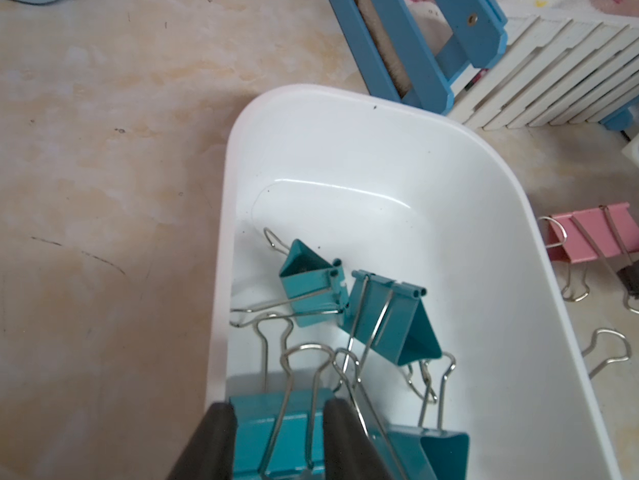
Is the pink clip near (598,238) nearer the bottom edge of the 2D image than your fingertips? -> no
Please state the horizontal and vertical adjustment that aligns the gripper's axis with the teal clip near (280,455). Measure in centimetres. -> right: 0.3; down: 6.5
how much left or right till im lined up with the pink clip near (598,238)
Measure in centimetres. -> right: 22.1
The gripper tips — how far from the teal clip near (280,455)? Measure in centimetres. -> 7.2
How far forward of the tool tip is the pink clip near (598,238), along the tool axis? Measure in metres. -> 0.141
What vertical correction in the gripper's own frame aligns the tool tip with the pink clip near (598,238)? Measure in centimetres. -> down: 2.5
